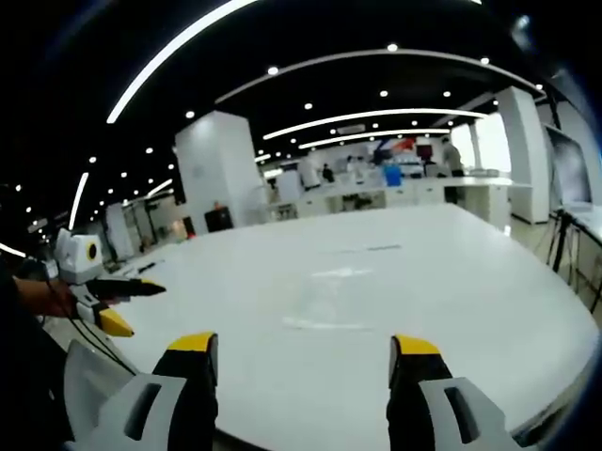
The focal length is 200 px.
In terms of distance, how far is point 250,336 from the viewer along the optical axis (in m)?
0.326

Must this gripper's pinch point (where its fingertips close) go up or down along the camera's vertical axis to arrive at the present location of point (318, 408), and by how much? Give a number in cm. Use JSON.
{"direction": "down", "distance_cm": 14.5}

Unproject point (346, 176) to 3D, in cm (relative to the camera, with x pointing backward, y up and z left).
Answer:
(-231.4, 78.7, -54.8)

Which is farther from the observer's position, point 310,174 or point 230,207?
point 310,174

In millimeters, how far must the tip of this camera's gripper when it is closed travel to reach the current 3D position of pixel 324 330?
213

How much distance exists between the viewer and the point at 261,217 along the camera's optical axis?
115.15 inches

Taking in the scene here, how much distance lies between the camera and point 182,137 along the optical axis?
245.4 centimetres

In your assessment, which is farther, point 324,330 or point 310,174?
point 310,174

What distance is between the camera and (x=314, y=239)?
0.816 meters

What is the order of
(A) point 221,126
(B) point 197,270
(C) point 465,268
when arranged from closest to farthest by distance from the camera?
(C) point 465,268
(B) point 197,270
(A) point 221,126

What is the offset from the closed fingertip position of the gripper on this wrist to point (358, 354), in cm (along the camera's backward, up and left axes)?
(-11.9, -11.1, -7.1)

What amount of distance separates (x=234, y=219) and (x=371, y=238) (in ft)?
7.586

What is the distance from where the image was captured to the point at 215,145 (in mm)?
2354

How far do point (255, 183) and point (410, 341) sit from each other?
3.214m

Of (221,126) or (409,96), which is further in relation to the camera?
(409,96)

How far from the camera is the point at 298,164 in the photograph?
4075 mm

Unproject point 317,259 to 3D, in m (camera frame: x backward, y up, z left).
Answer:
(-0.607, -0.060, -0.048)

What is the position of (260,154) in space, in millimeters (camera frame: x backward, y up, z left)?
(-5421, 2538, 1232)

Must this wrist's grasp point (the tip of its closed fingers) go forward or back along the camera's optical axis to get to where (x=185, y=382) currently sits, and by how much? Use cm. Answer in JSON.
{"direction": "back", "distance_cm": 7.6}

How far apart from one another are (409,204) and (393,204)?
0.207 metres

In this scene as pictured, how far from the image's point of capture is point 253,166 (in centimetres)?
301.9

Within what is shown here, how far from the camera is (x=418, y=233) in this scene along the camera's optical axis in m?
0.637

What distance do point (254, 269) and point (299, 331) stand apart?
0.353 m

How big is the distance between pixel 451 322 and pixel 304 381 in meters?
0.249

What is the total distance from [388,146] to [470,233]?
19.978 ft

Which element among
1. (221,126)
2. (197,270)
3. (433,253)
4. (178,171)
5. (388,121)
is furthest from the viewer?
(388,121)

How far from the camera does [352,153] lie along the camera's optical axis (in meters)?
5.435
